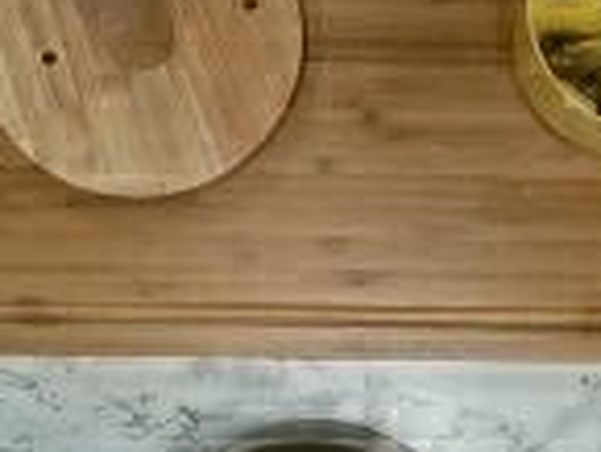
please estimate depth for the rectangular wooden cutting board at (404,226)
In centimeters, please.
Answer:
Around 57.9 centimeters.
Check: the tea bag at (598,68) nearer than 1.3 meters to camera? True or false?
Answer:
true
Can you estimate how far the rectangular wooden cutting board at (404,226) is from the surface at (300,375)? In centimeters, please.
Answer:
roughly 8.4 centimeters
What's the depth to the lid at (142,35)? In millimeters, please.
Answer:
It's about 516 millimeters away.
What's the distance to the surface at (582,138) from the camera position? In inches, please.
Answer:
Maybe 21.7 inches.
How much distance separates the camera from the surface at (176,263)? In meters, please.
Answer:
About 0.581 meters from the camera.
